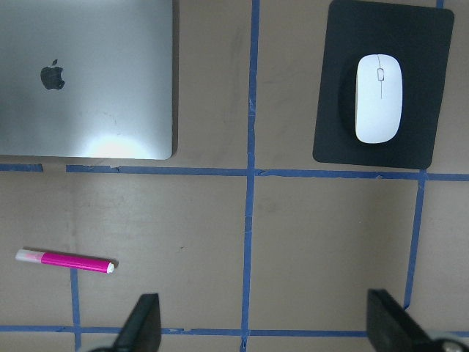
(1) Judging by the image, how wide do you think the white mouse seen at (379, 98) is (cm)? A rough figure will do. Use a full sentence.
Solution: Measured across, the white mouse seen at (379, 98) comes to 6 cm.
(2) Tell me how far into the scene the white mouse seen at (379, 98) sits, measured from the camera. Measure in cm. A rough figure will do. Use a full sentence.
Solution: The distance between the lens and the white mouse seen at (379, 98) is 42 cm.
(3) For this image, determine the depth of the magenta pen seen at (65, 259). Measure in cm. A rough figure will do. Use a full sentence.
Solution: The z-distance from the camera to the magenta pen seen at (65, 259) is 47 cm.
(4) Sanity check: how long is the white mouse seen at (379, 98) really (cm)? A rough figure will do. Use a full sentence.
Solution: The object referred to as the white mouse seen at (379, 98) is roughly 11 cm long.
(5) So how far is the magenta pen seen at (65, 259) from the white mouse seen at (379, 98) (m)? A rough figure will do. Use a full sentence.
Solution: Taking depth into account, the magenta pen seen at (65, 259) and the white mouse seen at (379, 98) are 0.47 m apart.
